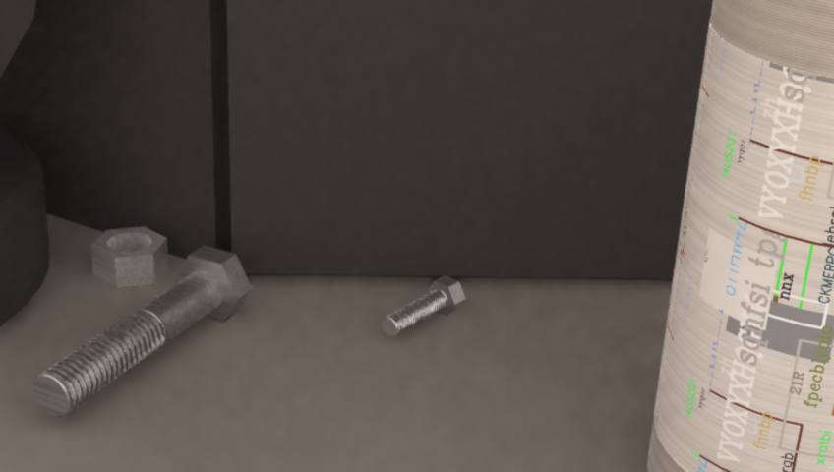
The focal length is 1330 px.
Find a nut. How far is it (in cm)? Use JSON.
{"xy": [130, 257], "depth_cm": 38.6}
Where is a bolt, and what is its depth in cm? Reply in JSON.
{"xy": [426, 306], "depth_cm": 37.4}
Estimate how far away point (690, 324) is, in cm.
28.3
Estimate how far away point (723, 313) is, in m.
0.272
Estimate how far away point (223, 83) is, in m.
0.382
